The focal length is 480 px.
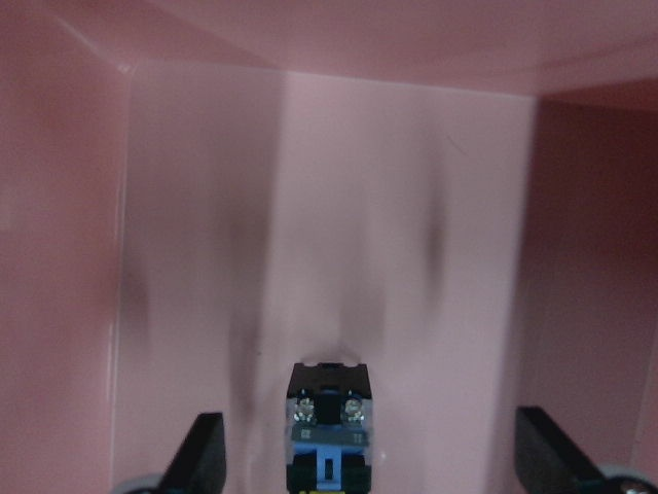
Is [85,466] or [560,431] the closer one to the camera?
[560,431]

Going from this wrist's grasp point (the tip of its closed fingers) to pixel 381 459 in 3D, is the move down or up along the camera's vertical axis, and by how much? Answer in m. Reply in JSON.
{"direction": "down", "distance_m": 0.030}

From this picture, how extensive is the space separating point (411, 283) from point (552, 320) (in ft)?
0.194

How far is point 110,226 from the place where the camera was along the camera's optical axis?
18.3 cm

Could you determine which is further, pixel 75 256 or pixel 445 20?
pixel 75 256

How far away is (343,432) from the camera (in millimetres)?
160

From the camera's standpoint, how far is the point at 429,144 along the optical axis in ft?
0.606

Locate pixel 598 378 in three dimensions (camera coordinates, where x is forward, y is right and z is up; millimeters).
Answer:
(195, 110, -53)

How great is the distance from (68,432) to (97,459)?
0.092ft

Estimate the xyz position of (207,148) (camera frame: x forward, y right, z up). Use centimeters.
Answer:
(18.4, -4.7, 3.9)

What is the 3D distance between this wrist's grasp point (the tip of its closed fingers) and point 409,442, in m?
0.049

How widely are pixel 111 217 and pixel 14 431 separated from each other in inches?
3.12

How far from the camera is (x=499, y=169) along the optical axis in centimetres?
18.6

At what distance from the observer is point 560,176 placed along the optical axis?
7.32 inches

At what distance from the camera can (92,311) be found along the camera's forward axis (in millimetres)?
177

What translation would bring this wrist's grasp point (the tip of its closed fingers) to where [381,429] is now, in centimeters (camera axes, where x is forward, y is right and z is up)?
(3.7, 0.9, -1.7)

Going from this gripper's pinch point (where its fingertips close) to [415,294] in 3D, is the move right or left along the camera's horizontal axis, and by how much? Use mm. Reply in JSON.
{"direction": "right", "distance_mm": 22}

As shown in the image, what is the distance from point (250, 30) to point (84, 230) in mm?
88

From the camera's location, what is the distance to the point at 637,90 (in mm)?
163

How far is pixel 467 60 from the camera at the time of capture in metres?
0.154

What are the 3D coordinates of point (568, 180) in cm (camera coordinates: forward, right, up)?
(18.6, 9.3, 2.7)

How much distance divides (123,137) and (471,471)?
194mm

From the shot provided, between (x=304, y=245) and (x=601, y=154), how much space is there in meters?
0.121

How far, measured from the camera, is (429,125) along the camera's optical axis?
0.604 feet

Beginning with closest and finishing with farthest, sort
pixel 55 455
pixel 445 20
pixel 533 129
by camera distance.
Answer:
pixel 445 20 < pixel 55 455 < pixel 533 129

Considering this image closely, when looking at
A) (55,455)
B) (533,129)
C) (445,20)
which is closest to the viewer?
(445,20)

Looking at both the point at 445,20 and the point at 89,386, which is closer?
the point at 445,20
